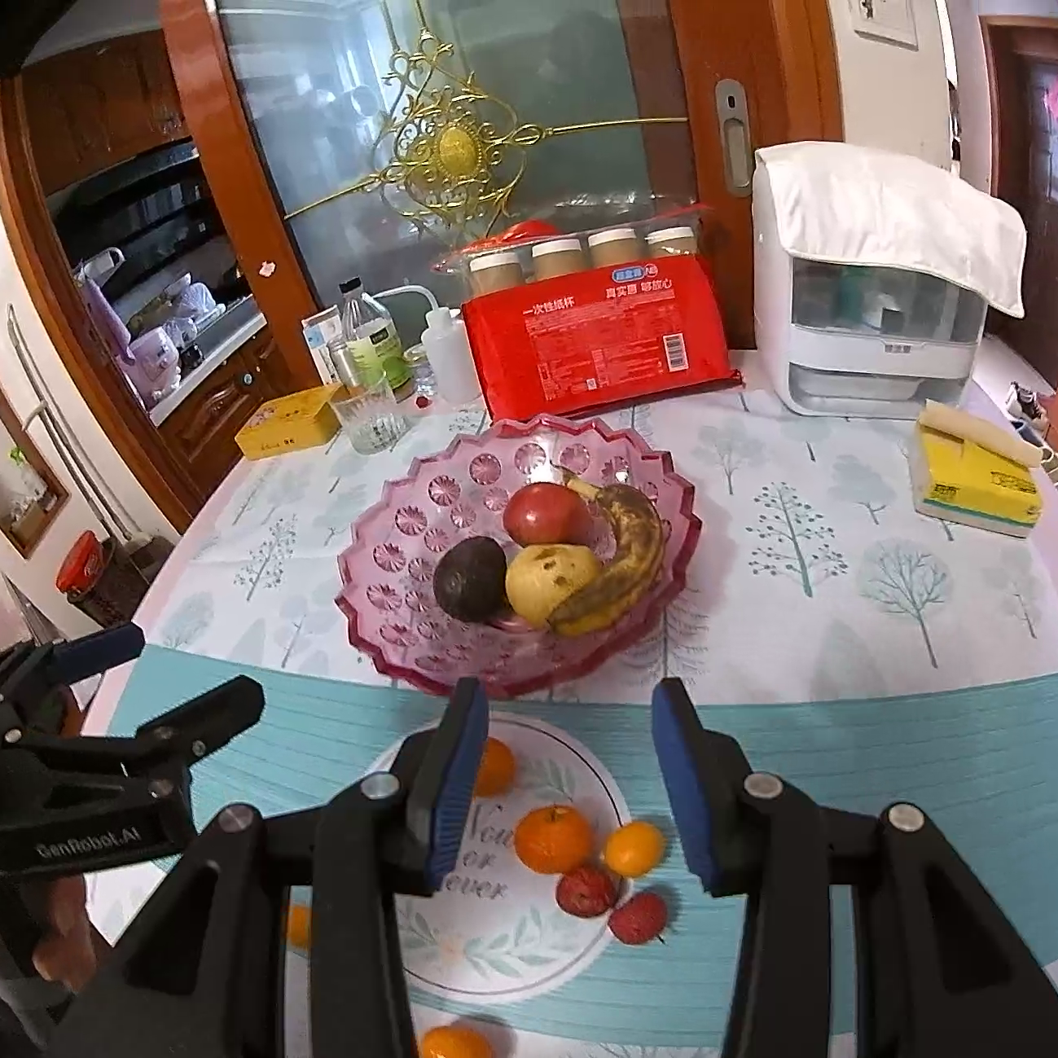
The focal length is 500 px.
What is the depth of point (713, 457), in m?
0.478
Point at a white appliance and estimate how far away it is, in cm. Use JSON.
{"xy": [885, 259], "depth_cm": 31.2}
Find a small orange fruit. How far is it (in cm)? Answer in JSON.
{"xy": [550, 840], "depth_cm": 24.4}
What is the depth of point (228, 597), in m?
0.475
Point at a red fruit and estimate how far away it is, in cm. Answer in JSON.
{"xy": [587, 891], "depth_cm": 23.0}
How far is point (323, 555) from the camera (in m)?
0.488
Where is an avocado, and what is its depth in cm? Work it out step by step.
Position in the image: (469, 571)
Opposite edges: (469, 538), (469, 621)
Apparent size = 621 - 538 = 83 px
Real size ≈ 6.4 cm
Distance = focal length · real size / apparent size = 500 · 6.4 / 83 = 38.6 cm
